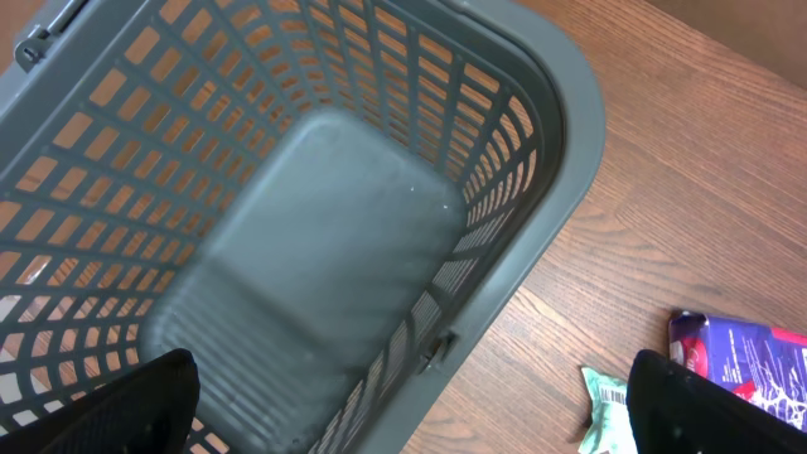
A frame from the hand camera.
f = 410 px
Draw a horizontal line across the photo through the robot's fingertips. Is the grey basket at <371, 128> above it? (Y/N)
Y.
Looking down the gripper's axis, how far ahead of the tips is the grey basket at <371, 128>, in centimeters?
Approx. 40.1 cm.
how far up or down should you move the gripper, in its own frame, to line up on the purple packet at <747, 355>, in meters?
0.201 m down.
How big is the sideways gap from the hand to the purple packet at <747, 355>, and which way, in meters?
0.321 m to the right.
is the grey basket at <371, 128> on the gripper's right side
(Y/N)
N.
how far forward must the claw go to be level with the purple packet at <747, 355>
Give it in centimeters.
Approx. 21.9 cm.
